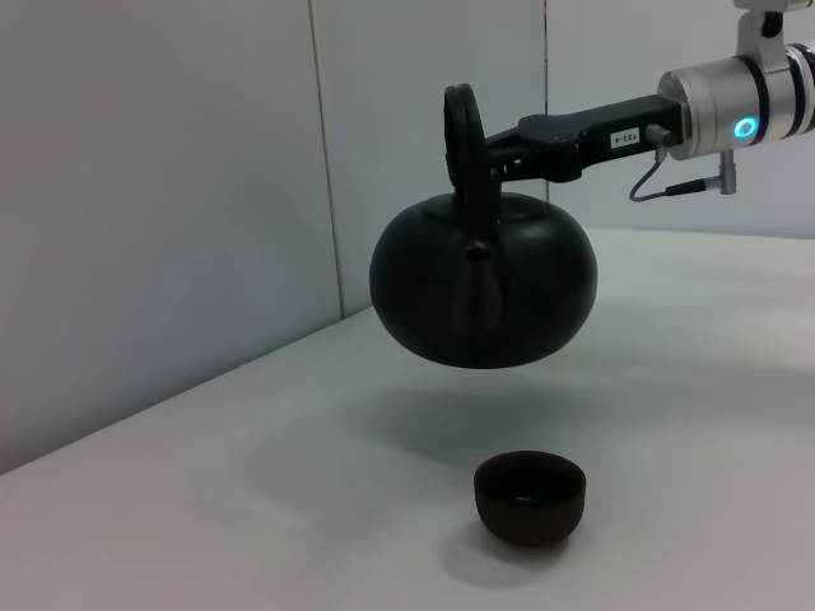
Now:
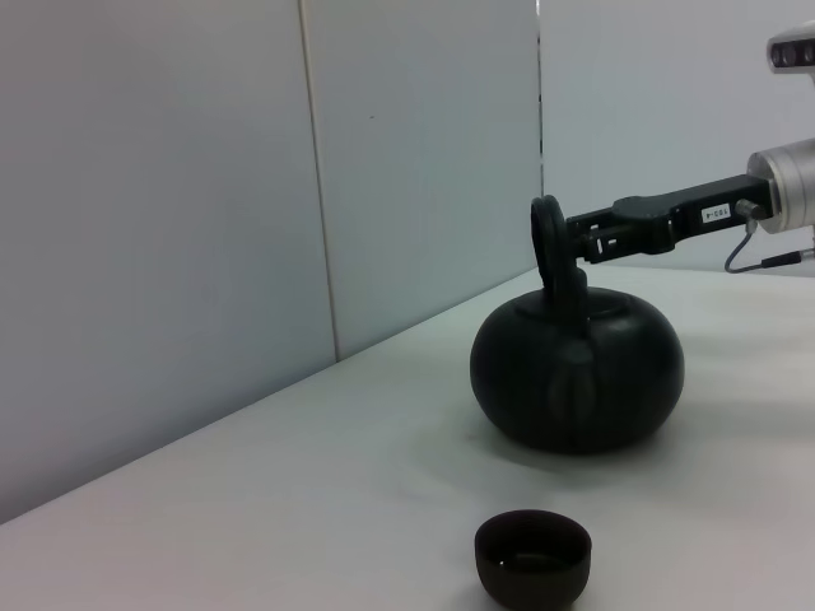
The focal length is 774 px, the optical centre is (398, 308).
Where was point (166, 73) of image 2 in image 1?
[170, 28]
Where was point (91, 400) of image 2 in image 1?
[101, 351]
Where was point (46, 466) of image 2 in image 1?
[59, 415]
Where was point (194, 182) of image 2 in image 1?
[198, 139]
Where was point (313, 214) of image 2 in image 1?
[316, 172]
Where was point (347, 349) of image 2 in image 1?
[352, 305]
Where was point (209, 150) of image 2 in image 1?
[213, 107]
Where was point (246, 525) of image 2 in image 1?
[253, 469]
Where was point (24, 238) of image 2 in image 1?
[34, 192]
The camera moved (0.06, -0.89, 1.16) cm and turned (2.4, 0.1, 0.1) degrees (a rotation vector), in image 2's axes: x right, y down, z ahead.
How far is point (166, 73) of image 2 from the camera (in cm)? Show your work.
Match in image 1: (170, 28)
Lens distortion: small
Without the rotation = (170, 28) rotated by (-2.4, -0.1, -0.1) degrees = (171, 64)
Parallax in y = 64 − 73 = -9 px, too small to triangulate
Depth ≈ 52.2 cm
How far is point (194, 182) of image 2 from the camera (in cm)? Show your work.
Match in image 1: (198, 139)
Lens distortion: small
Without the rotation = (198, 139) rotated by (-2.4, -0.1, -0.1) degrees = (198, 173)
Parallax in y = 173 − 182 = -9 px, too small to triangulate
Depth ≈ 55.0 cm
